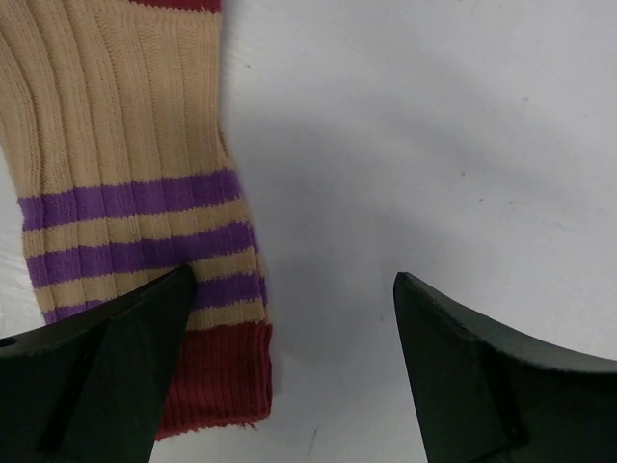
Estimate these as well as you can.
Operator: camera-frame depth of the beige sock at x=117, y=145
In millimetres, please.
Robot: 132
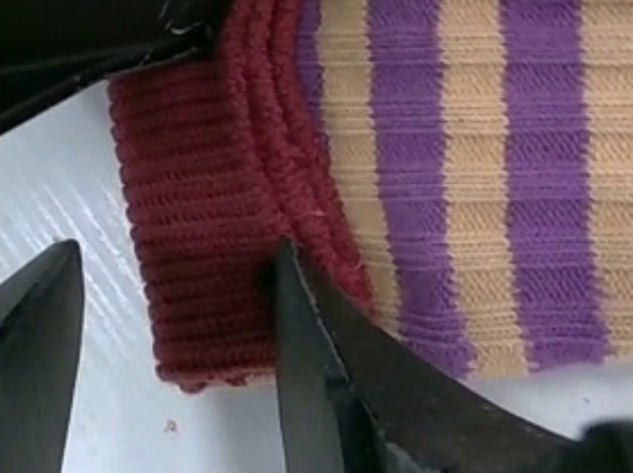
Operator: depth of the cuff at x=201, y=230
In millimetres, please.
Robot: 153
